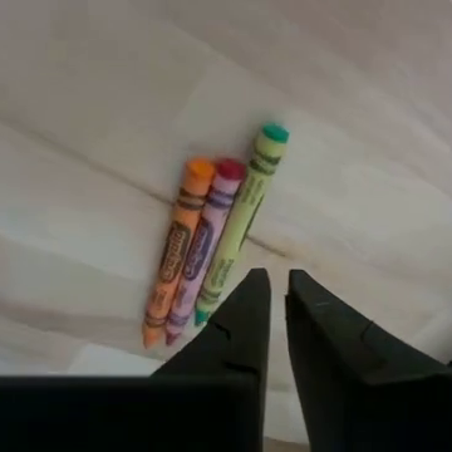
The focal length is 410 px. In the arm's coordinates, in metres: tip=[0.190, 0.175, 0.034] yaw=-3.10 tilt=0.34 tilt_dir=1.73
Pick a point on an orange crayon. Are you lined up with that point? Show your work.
Orange crayon: pixel (200, 168)
Spot straight below the gripper: (273, 201)
Error right in the image ≈ -0.023 m
Error up in the image ≈ 0.017 m
Image right, in the arm's axes = (cos(yaw), sin(yaw)) = (cos(-3.10), sin(-3.10)) = (-0.999, -0.042)
Image up, in the arm's axes = (-sin(yaw), cos(yaw)) = (0.042, -0.999)
Move = error right · image right + error up · image up = -0.023 · (-0.999, -0.042) + 0.017 · (0.042, -0.999) = (0.024, -0.016) m
Target = tip + move = (0.190, 0.175) + (0.024, -0.016) = (0.214, 0.159) m
Distance to move = √(0.024² + (-0.016)²) = 0.029 m
Lined up (within 0.02 m)? 0.029 ≥ 0.02, so no
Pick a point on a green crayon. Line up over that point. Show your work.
Green crayon: pixel (271, 138)
Spot straight below the gripper: (273, 201)
Error right in the image ≈ -0.002 m
Error up in the image ≈ 0.025 m
Image right, in the arm's axes = (cos(yaw), sin(yaw)) = (cos(-3.10), sin(-3.10)) = (-0.999, -0.042)
Image up, in the arm's axes = (-sin(yaw), cos(yaw)) = (0.042, -0.999)
Move = error right · image right + error up · image up = -0.002 · (-0.999, -0.042) + 0.025 · (0.042, -0.999) = (0.003, -0.025) m
Target = tip + move = (0.190, 0.175) + (0.003, -0.025) = (0.193, 0.150) m
Distance to move = √(0.003² + (-0.025)²) = 0.025 m
Lined up already (within 0.02 m)? 0.025 ≥ 0.02, so no
